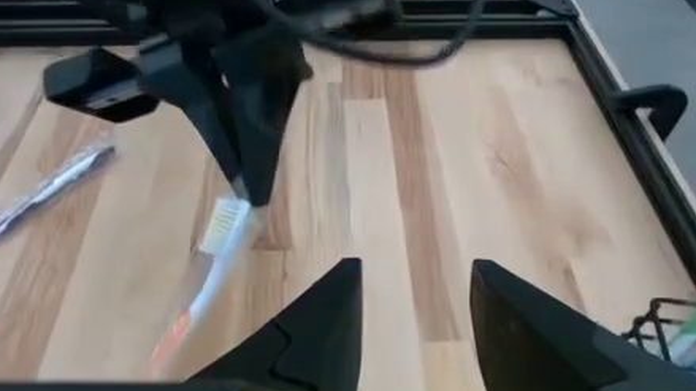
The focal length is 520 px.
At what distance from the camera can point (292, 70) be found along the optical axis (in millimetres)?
265

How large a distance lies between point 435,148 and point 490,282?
16.27 inches

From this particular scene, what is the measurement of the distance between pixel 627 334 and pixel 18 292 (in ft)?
1.467

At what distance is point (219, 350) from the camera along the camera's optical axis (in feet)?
1.202

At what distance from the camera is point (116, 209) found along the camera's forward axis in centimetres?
44.4

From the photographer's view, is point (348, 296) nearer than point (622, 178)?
Yes

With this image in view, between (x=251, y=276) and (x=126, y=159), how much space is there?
0.179 metres

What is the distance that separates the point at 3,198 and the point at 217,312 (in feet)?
0.742

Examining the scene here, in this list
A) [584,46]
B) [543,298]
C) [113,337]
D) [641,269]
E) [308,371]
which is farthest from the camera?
[584,46]

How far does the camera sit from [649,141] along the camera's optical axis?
481mm

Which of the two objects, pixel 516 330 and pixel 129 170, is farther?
pixel 129 170

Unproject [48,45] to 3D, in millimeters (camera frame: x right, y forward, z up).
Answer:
(-337, 588, 170)

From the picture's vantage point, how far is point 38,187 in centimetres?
44.7

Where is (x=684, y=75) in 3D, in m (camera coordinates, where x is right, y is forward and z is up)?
(1.294, 1.912, 0.463)

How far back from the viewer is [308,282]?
402 millimetres

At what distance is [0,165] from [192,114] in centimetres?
32.6

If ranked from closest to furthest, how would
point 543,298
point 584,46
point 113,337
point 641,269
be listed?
1. point 543,298
2. point 113,337
3. point 641,269
4. point 584,46

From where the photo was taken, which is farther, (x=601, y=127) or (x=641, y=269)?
(x=601, y=127)

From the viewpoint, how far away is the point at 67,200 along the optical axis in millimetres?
450

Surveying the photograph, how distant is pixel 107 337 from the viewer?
0.373 metres

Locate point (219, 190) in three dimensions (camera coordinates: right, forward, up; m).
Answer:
(-0.113, 0.459, 0.004)

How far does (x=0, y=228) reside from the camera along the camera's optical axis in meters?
0.425

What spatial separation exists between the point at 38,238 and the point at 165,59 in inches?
10.25
